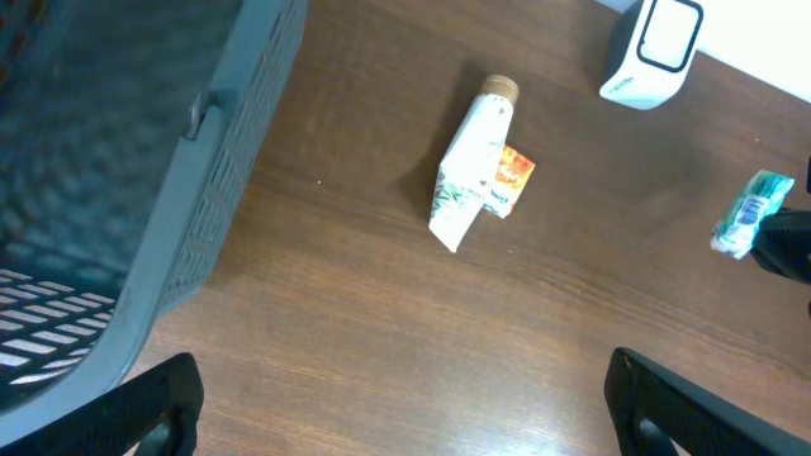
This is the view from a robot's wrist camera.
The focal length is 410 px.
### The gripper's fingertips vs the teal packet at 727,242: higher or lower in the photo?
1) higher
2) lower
2)

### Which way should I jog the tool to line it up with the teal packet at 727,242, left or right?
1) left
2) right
2)

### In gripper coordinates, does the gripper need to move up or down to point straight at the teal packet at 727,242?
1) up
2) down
2)

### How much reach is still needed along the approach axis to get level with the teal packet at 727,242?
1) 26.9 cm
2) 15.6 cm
1)

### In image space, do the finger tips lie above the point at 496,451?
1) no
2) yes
2)

